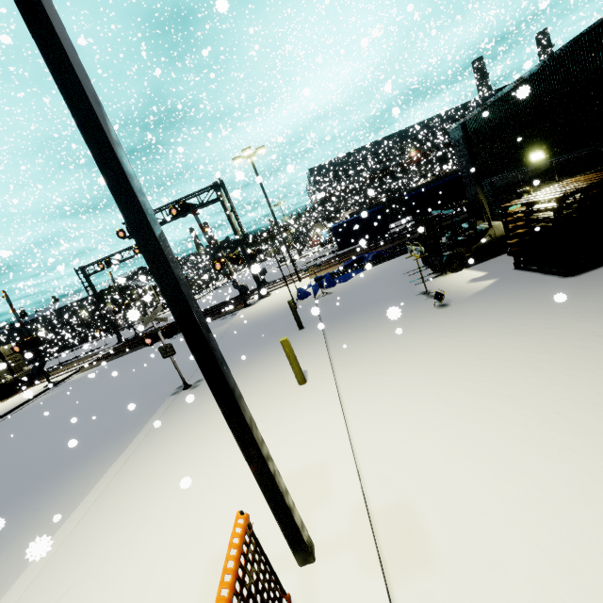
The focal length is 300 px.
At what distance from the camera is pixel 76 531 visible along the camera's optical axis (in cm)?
505

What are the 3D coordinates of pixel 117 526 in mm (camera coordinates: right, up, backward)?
(-2935, -3581, -4805)

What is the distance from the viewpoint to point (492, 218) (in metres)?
12.8

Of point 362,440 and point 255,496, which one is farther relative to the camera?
point 362,440

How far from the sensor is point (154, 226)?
96.2 inches

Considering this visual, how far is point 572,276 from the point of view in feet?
23.6

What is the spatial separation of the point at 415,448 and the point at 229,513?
270 cm

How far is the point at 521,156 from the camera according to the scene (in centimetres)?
1012

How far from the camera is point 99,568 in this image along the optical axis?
4.13 metres

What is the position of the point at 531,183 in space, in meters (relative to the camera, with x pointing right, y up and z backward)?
(7.86, 4.04, -10.29)

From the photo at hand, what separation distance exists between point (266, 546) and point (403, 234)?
25.4 m

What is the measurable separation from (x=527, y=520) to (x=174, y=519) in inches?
176

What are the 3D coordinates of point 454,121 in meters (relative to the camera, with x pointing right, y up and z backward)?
(29.79, 35.10, -58.66)

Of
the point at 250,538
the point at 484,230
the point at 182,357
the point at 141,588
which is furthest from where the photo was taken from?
the point at 182,357

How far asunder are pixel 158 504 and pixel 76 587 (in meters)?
1.22

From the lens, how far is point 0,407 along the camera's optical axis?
21875mm

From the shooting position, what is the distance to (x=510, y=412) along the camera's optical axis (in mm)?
4121

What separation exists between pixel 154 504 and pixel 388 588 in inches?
156

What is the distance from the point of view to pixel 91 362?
83.7 ft

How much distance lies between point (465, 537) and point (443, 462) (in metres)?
0.92

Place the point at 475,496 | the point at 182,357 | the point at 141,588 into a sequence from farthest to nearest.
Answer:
the point at 182,357, the point at 141,588, the point at 475,496

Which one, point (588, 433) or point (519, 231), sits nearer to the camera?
point (588, 433)

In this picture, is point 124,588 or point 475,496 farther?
point 124,588
